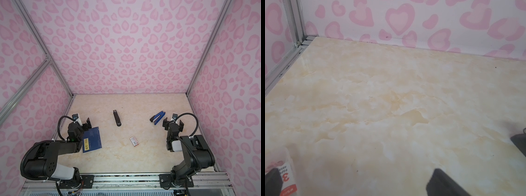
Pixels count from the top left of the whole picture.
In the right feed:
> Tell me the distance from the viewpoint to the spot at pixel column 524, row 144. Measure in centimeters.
27.1 cm.
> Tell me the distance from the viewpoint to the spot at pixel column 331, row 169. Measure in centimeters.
18.8 cm.
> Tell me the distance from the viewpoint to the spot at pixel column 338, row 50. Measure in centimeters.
37.0 cm.
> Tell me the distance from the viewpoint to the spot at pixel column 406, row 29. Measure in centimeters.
43.6 cm.
